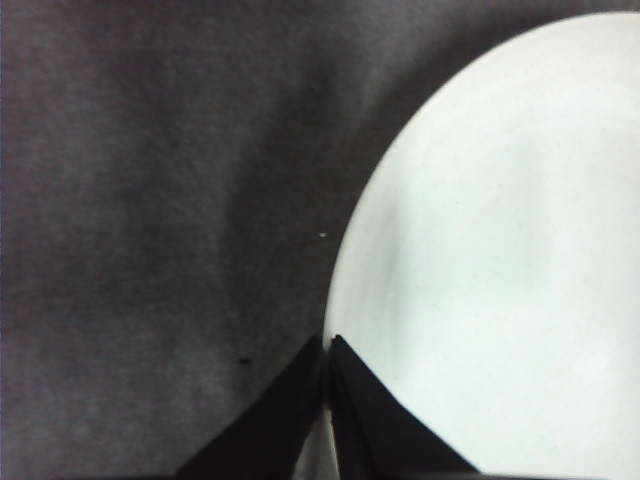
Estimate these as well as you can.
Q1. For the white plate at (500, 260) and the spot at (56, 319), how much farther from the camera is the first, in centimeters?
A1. 2.3 cm.

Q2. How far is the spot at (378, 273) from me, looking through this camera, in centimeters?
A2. 14.5 cm.

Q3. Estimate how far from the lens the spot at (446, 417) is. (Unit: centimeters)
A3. 15.0 cm.

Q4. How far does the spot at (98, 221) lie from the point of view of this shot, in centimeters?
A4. 13.6 cm.

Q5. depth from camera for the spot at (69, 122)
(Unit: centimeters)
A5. 13.4 cm.

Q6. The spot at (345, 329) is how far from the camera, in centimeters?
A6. 13.2 cm.

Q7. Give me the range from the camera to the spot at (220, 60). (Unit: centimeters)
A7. 14.2 cm.

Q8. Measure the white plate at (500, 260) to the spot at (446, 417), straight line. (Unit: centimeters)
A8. 5.6 cm.

